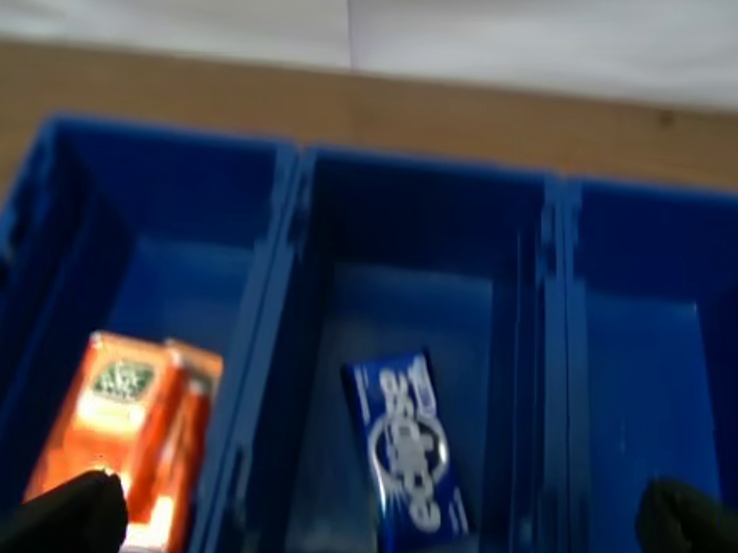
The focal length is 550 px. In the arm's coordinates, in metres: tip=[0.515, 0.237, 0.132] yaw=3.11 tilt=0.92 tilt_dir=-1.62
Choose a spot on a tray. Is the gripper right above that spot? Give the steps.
Tray: at (558, 252)
Going straight down, the gripper lands at: (380, 517)
Gap right in the image ~ 0.059 m
Gap up in the image ~ 0.085 m
Image right, in the arm's axes = (cos(yaw), sin(yaw)) = (cos(3.11), sin(3.11)) = (-1.000, 0.032)
Image up, in the arm's axes = (-sin(yaw), cos(yaw)) = (-0.032, -1.000)
Move = gap right * image right + gap up * image up = 0.059 * (-1.000, 0.032) + 0.085 * (-0.032, -1.000) = (-0.062, -0.083) m
New position = tip + move = (0.515, 0.237) + (-0.062, -0.083) = (0.453, 0.154) m
Distance to move = sqrt((-0.062)**2 + (-0.083)**2) = 0.104 m
Lined up (within 0.02 m)? 0.104 >= 0.02, so no
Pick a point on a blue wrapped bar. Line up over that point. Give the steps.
Blue wrapped bar: at (407, 452)
Going straight down, the gripper lands at: (380, 517)
Gap right in the image ~ 0.010 m
Gap up in the image ~ 0.024 m
Image right, in the arm's axes = (cos(yaw), sin(yaw)) = (cos(3.11), sin(3.11)) = (-1.000, 0.032)
Image up, in the arm's axes = (-sin(yaw), cos(yaw)) = (-0.032, -1.000)
Move = gap right * image right + gap up * image up = 0.010 * (-1.000, 0.032) + 0.024 * (-0.032, -1.000) = (-0.011, -0.024) m
New position = tip + move = (0.515, 0.237) + (-0.011, -0.024) = (0.504, 0.213) m
Distance to move = sqrt((-0.011)**2 + (-0.024)**2) = 0.026 m
Lined up already (within 0.02 m)? 0.026 >= 0.02, so no
